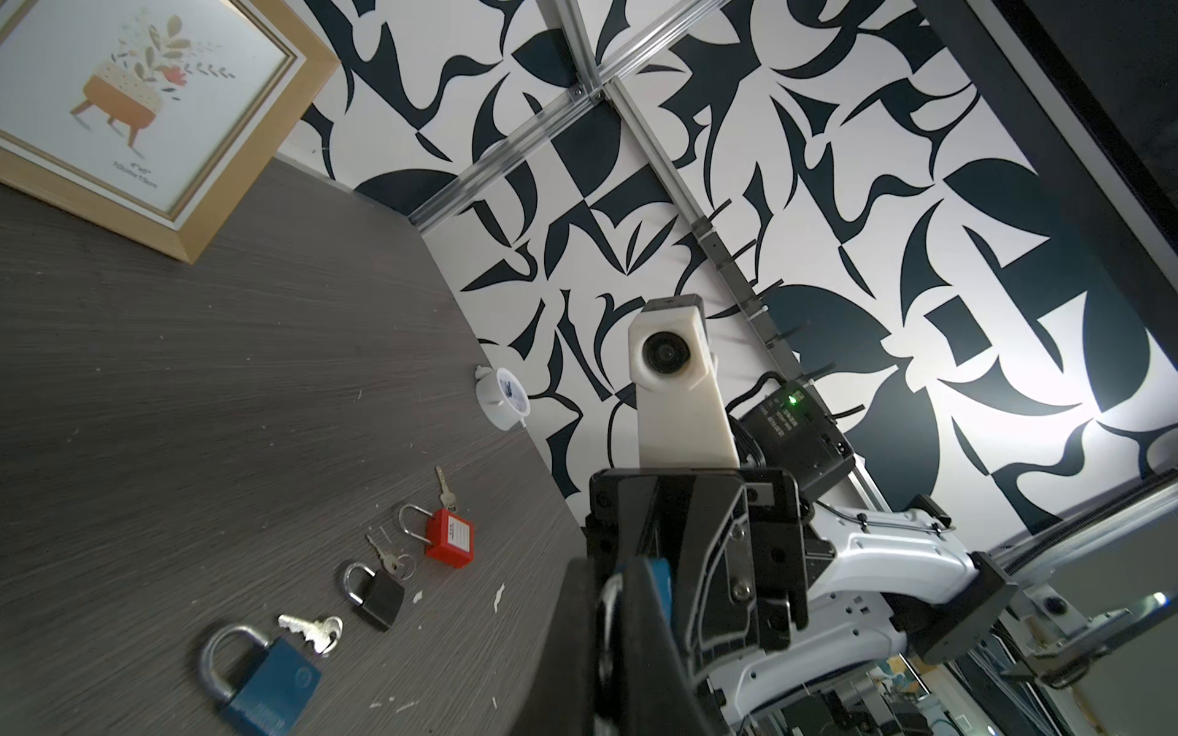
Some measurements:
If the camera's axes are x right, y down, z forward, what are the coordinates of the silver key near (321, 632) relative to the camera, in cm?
[-18.6, 17.3, 27.1]

